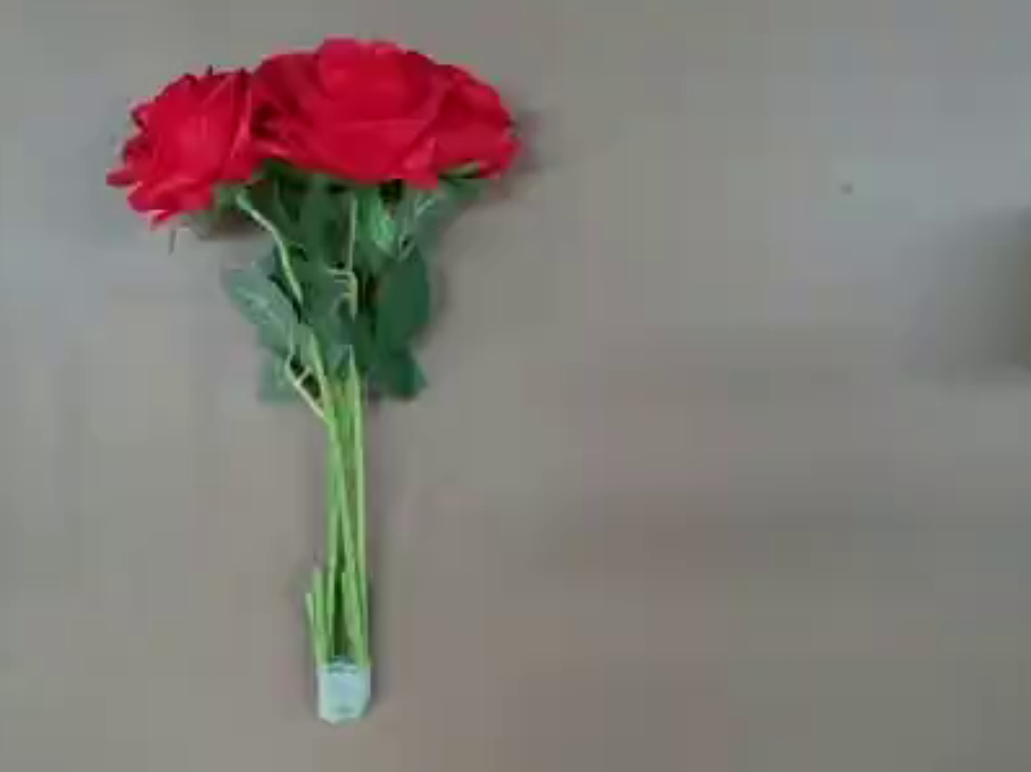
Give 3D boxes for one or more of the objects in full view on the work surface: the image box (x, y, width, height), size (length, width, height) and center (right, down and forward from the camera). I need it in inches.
red rose bouquet: [109, 39, 409, 681], [14.5, 7.3, 4.1], [-5.3, 0.3, 21.4] in

